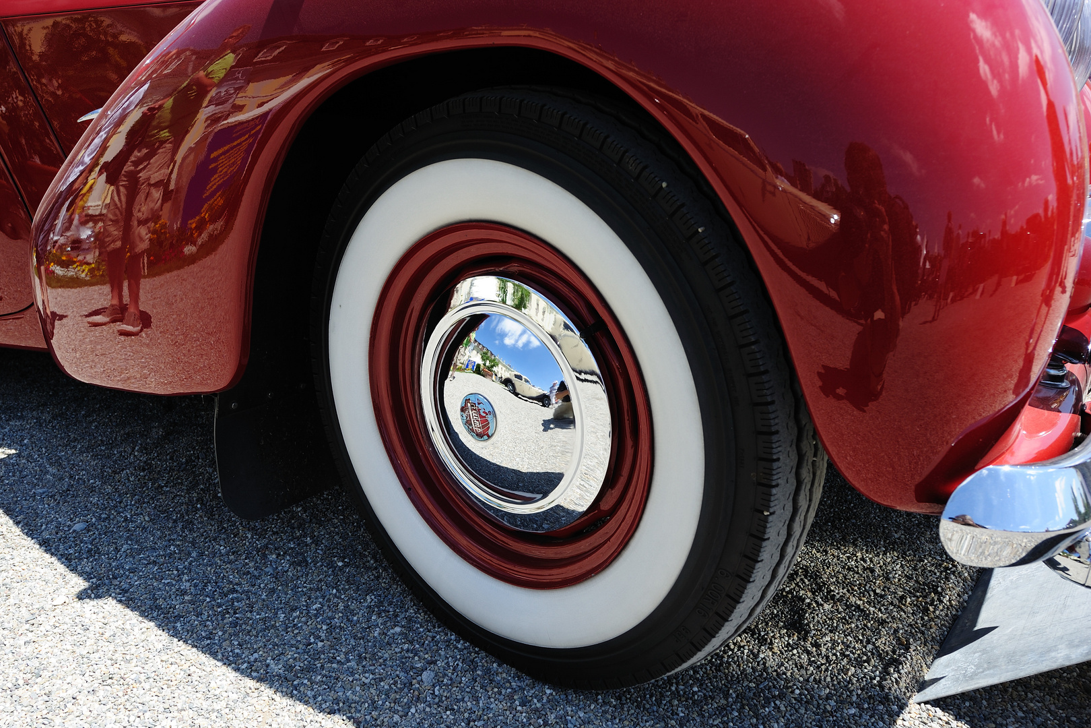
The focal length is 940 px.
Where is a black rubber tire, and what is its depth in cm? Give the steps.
Pixel: (714, 350)
Edge pixels: (513, 88), (740, 630)
Size in pixels = √((740 - 513)² + (630 - 88)²) = 588 px
Physical size ≈ 56.5 cm
Distance = focal length · physical size / size in pixels = 940 · 56.5 / 588 = 90.3 cm
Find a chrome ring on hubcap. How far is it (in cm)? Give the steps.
Pixel: (508, 420)
Edge pixels: (471, 278), (557, 527)
Size in pixels = √((557 - 471)² + (527 - 278)²) = 263 px
Physical size ≈ 30.1 cm
Distance = focal length · physical size / size in pixels = 940 · 30.1 / 263 = 107.6 cm
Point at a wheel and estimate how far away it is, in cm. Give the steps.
Pixel: (626, 352)
Edge pixels: (434, 107), (683, 666)
Size in pixels = √((683 - 434)² + (666 - 107)²) = 612 px
Physical size ≈ 65.8 cm
Distance = focal length · physical size / size in pixels = 940 · 65.8 / 612 = 101.1 cm
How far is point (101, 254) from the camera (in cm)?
115.7
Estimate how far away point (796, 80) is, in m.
0.78
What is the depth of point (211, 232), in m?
1.08
